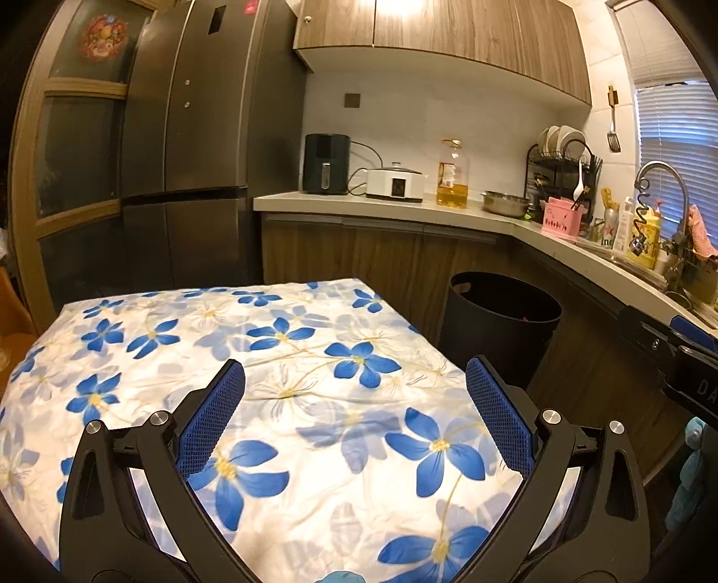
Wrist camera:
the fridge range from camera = 75.1 centimeters
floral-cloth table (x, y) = x=269, y=359
